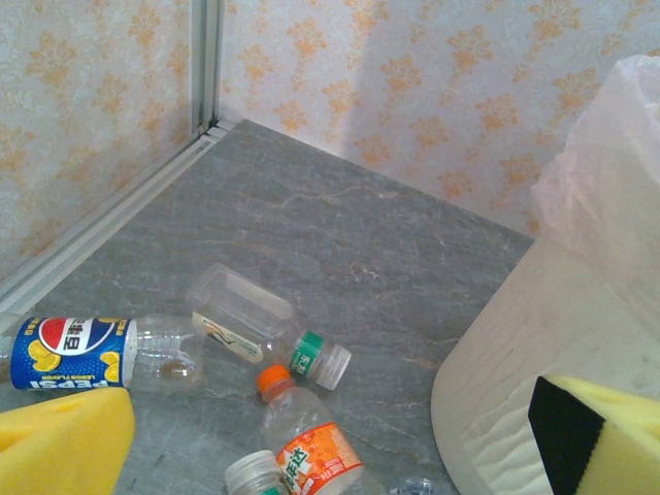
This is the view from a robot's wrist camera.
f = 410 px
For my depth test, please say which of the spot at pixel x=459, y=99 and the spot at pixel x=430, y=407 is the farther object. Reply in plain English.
Of the spot at pixel x=459, y=99 and the spot at pixel x=430, y=407, the one farther from the camera is the spot at pixel x=459, y=99.
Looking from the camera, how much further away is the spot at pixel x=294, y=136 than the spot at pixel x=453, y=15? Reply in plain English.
The spot at pixel x=294, y=136 is farther from the camera than the spot at pixel x=453, y=15 by 18.4 cm.
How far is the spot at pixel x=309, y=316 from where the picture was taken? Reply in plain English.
The estimated depth of the spot at pixel x=309, y=316 from the camera is 45.2 cm.
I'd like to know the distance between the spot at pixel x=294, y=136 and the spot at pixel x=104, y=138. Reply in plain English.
Going straight from the spot at pixel x=294, y=136 to the spot at pixel x=104, y=138 covers 29.0 cm.
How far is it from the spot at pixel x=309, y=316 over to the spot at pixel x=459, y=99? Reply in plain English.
The segment joining the spot at pixel x=309, y=316 and the spot at pixel x=459, y=99 has a length of 36.1 cm.
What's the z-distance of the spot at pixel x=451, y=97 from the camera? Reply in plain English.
The camera's distance to the spot at pixel x=451, y=97 comes out to 55.9 cm.
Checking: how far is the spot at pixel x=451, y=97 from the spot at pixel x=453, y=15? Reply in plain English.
The segment joining the spot at pixel x=451, y=97 and the spot at pixel x=453, y=15 has a length of 10.1 cm.
